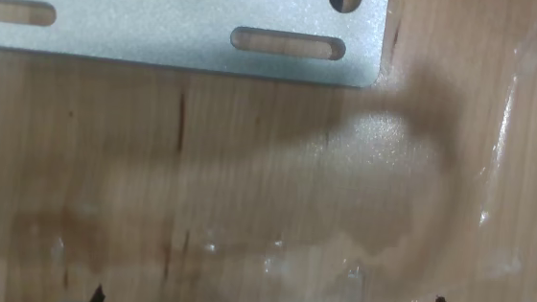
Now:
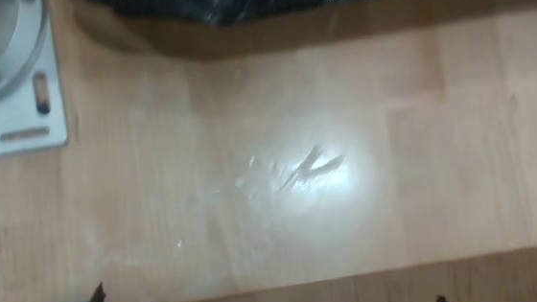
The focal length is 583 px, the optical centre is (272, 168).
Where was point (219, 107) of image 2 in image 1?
out of view
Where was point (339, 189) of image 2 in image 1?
out of view
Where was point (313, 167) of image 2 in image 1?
out of view
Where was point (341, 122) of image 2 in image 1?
out of view
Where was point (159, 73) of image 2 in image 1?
out of view
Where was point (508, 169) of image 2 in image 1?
out of view
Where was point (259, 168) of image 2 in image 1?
out of view
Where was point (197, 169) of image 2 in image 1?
out of view
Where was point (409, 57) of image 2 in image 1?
out of view
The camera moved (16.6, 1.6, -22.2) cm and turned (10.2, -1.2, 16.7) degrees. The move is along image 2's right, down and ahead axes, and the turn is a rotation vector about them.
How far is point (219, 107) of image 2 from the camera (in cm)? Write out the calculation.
Match in image 1: out of view, so can't triangulate
Depth by eye ≈ 40.4 cm
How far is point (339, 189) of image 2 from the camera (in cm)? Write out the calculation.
Match in image 1: out of view, so can't triangulate
Depth by eye ≈ 39.9 cm
